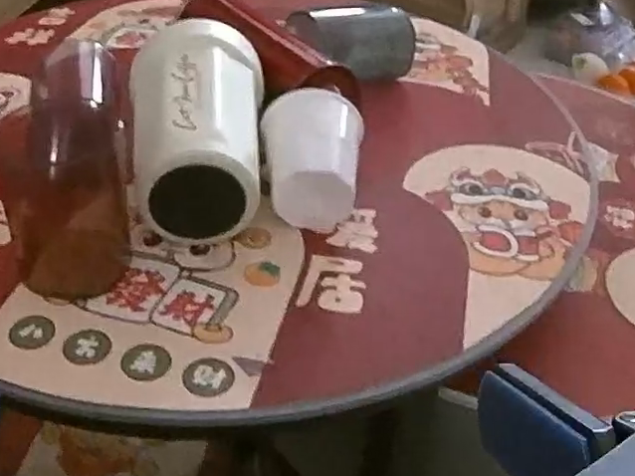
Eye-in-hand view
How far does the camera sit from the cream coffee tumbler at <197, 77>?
432 millimeters
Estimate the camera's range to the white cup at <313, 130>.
428 millimeters
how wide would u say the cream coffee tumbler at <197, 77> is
70 millimeters
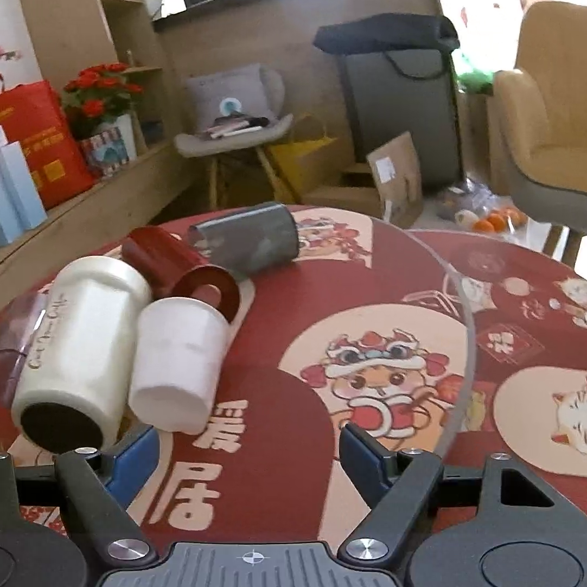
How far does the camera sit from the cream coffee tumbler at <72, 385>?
208 millimeters
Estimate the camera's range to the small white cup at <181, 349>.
232 millimeters
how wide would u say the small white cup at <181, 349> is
52 millimeters
